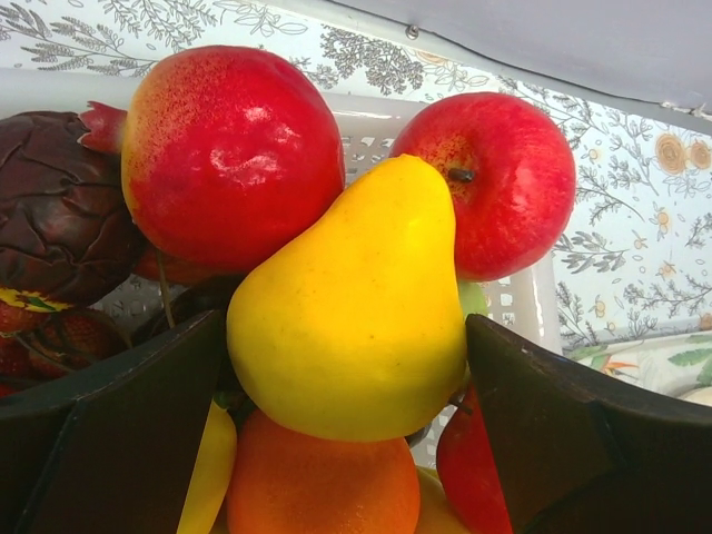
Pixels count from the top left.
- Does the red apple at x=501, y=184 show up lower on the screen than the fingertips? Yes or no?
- no
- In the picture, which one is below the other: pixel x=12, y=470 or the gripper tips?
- pixel x=12, y=470
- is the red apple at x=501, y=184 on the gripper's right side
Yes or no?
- yes
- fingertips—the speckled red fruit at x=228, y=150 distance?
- around 67 mm
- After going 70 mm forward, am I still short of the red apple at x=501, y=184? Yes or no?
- no
